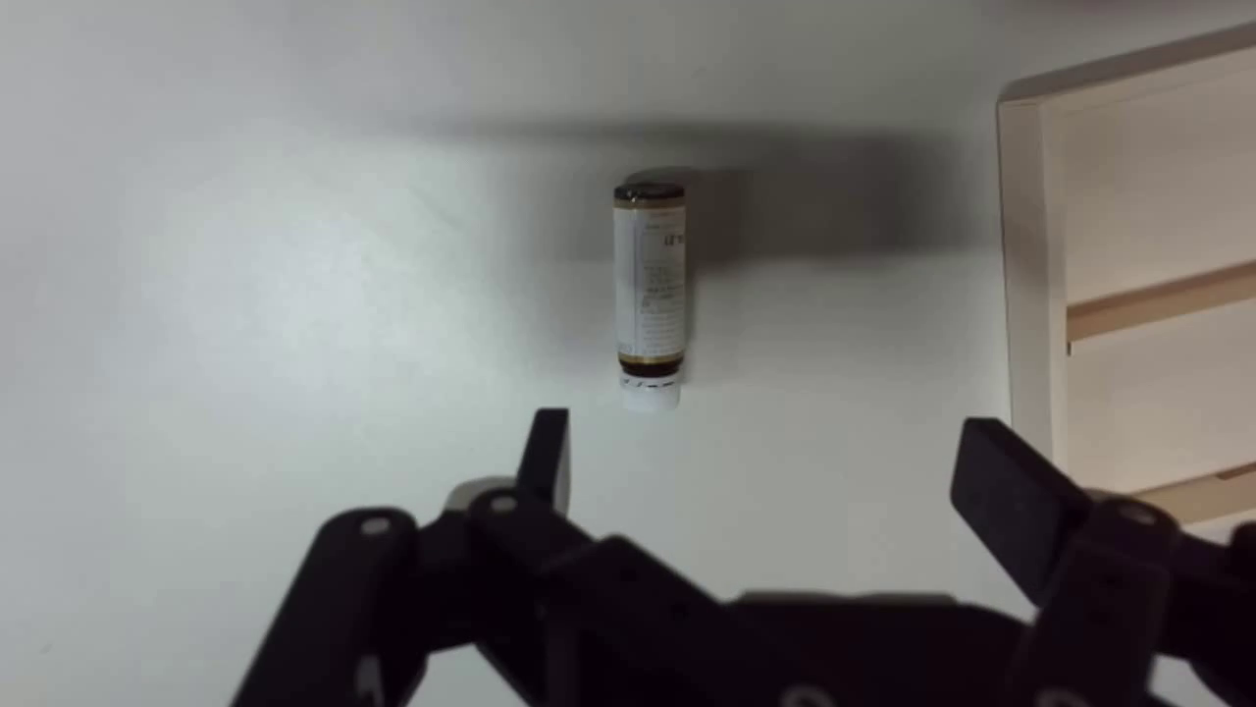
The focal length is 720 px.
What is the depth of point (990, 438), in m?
0.15
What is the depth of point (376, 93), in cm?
23.2
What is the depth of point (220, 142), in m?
0.23
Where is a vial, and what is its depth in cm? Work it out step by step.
Location: (650, 286)
Edges: (616, 292), (688, 290)
Size in pixels = √((688 − 616)² + (292 − 290)²) = 72 px
Actual size ≈ 2.5 cm
Depth = focal length × actual size / size in pixels = 720 × 2.5 / 72 = 25.0 cm
